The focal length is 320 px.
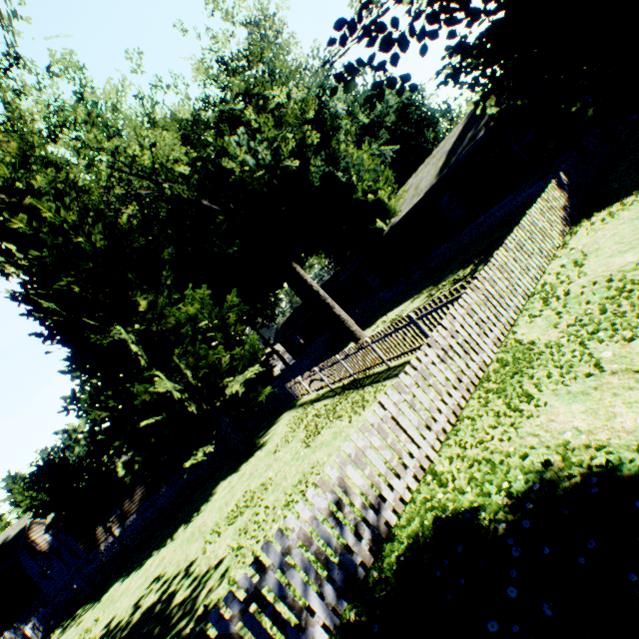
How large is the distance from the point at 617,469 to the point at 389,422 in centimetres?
260

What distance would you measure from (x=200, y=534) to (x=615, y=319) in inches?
522

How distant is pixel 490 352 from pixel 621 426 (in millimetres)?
3066

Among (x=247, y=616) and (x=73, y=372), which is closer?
(x=247, y=616)

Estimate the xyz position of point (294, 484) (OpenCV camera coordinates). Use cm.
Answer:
(-68, 443, 857)

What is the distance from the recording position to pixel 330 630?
12.6 feet

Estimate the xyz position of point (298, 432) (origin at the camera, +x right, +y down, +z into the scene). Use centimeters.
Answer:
(-89, 468, 1319)

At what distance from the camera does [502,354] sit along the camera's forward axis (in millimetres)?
6254

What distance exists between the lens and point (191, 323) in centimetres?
1590

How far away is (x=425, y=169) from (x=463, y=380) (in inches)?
855

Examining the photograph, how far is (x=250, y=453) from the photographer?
17156 mm

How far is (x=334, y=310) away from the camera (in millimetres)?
18844

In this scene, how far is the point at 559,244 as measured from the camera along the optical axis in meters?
8.83

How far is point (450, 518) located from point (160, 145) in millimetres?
17195

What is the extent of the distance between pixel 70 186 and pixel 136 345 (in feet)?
29.2

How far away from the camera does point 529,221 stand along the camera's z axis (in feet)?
28.3

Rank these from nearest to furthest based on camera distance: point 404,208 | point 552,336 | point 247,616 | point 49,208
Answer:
point 247,616 < point 552,336 < point 49,208 < point 404,208

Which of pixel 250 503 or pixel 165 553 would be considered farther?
pixel 165 553

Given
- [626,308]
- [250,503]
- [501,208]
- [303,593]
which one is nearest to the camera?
[303,593]

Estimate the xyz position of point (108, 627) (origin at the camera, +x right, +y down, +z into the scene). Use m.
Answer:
(-6.75, 9.84, 10.21)

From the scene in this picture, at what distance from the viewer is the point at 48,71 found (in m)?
12.2

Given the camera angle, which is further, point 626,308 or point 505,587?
point 626,308

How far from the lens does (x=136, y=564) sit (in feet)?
49.2
